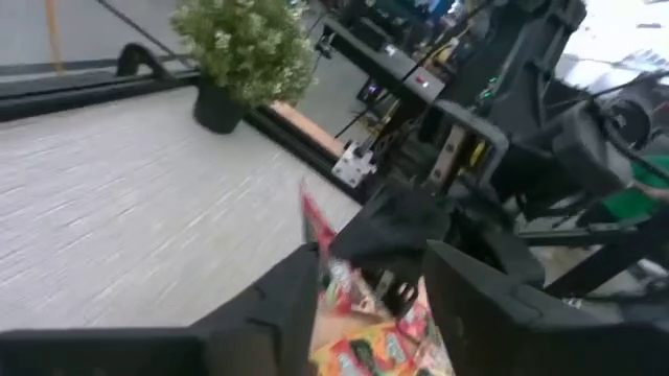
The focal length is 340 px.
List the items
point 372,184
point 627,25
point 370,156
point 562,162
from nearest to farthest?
1. point 562,162
2. point 372,184
3. point 370,156
4. point 627,25

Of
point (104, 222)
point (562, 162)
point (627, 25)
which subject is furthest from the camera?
point (627, 25)

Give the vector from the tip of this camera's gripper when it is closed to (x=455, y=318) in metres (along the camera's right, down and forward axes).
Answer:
(0.019, 0.012, -0.026)

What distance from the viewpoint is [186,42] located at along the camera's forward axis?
1.288ft

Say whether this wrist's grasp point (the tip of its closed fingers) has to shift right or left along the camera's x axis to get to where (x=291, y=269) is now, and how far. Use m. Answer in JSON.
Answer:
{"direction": "left", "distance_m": 0.021}

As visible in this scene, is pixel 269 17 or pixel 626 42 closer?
pixel 269 17

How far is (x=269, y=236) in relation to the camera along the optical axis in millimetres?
412

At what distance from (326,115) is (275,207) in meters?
2.756

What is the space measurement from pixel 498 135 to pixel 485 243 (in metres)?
0.082

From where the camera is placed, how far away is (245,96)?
1.379 feet

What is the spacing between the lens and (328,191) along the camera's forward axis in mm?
567

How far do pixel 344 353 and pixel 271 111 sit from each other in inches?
17.33

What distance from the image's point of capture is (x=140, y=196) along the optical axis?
1.146 feet

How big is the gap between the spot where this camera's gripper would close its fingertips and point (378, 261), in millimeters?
121

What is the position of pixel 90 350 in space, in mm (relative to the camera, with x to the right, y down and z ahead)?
(-26, 17, 36)

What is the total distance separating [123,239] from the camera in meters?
0.305

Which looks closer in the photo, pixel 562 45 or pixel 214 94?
pixel 562 45

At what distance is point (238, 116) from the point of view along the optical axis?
0.502 meters

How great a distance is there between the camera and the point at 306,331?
83 millimetres

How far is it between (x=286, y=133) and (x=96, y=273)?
0.385 metres

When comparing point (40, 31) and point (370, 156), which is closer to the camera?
point (370, 156)

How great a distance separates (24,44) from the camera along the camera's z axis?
1.725 meters

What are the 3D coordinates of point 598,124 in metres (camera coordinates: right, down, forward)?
(0.196, -0.050, 0.251)

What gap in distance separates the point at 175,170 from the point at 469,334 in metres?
0.402

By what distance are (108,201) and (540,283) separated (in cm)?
37.6

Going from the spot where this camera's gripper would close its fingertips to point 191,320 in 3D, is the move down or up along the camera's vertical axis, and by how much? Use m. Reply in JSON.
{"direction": "down", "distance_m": 0.091}

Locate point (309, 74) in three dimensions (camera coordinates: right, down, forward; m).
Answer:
(-0.038, -0.162, 0.469)
